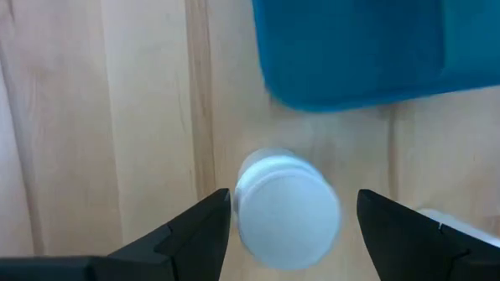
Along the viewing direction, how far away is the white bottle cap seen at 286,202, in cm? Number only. 9.0
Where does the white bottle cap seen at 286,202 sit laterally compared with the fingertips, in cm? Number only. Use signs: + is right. -0.5
